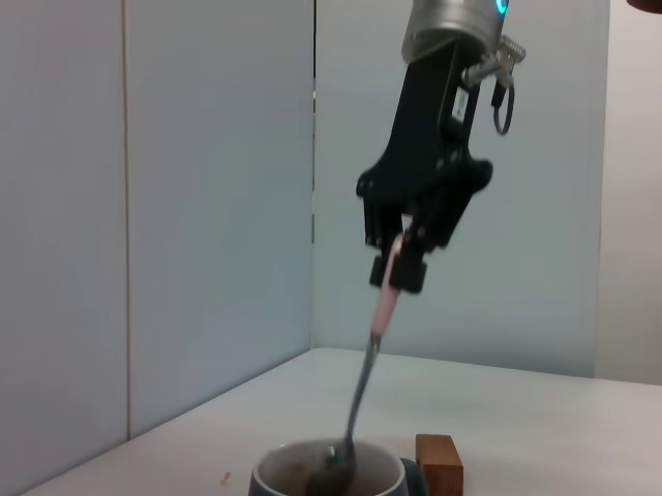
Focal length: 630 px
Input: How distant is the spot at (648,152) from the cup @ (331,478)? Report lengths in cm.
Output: Best guess: 193.0 cm.
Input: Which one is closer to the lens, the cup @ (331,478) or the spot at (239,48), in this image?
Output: That's the cup @ (331,478).
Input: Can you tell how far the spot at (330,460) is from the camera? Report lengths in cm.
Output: Estimated at 35.9 cm.
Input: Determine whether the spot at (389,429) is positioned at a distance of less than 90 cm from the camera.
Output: yes
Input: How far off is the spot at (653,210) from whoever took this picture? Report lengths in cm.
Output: The camera is 197.2 cm from the spot at (653,210).
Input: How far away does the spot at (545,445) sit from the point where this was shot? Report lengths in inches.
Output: Depth: 23.2 in.
